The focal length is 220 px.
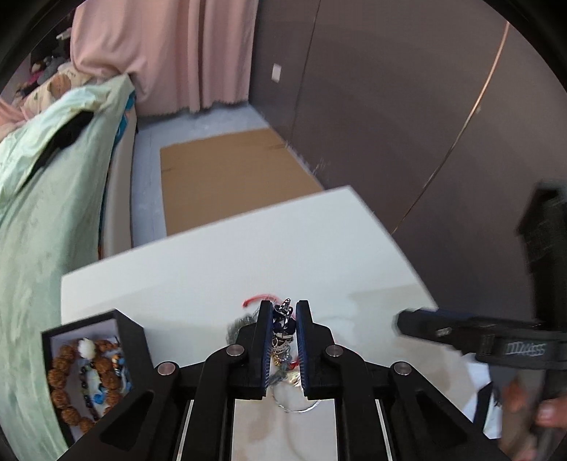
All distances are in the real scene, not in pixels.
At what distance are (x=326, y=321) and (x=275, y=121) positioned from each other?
4.140 ft

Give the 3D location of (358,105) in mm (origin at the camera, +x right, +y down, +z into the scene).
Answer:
(256, -440, 661)

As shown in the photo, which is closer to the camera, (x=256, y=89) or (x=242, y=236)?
(x=242, y=236)

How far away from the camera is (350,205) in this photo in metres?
0.310

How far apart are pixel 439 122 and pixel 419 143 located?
3.71 inches

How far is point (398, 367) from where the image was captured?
0.061m

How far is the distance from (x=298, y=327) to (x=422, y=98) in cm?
64.7

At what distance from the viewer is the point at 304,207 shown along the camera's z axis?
298 millimetres

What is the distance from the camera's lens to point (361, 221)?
0.295 meters

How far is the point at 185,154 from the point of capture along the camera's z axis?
3.474 ft

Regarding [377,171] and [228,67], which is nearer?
[377,171]

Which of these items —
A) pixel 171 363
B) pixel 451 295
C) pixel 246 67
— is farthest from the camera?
pixel 246 67

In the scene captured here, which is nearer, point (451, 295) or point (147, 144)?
point (451, 295)

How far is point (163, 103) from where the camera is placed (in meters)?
1.163

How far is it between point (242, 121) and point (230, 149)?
34.6 centimetres

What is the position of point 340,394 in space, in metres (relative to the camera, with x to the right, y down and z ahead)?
(0.019, 0.053, 0.057)

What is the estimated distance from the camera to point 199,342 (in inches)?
7.11

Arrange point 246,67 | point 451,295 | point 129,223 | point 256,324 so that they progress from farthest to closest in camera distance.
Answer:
1. point 246,67
2. point 129,223
3. point 451,295
4. point 256,324

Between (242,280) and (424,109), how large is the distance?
2.009 ft

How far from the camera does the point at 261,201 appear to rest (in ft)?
2.981

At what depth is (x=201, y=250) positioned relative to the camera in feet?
0.789

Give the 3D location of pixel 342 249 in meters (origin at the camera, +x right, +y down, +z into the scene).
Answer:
(0.072, 0.023, 0.264)

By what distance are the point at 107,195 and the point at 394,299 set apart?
71.5 cm
